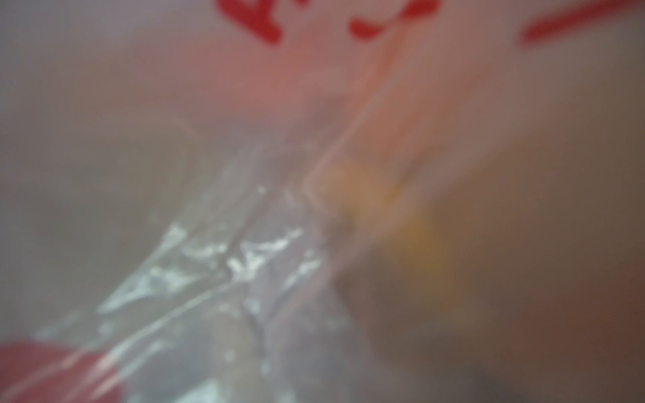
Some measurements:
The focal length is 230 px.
Depth estimate for the surface at (136, 78), please. (Unit: centimeters)
=> 13.8
Where along the depth axis is the surface at (90, 50), counting from the camera? (Unit: centimeters)
=> 14.3
Please tell me the depth of the surface at (111, 19) as seen from the camera. (Unit: centimeters)
=> 14.2
From where this photo was taken, how far away is the surface at (104, 73)? (Unit: centimeters)
=> 14.1
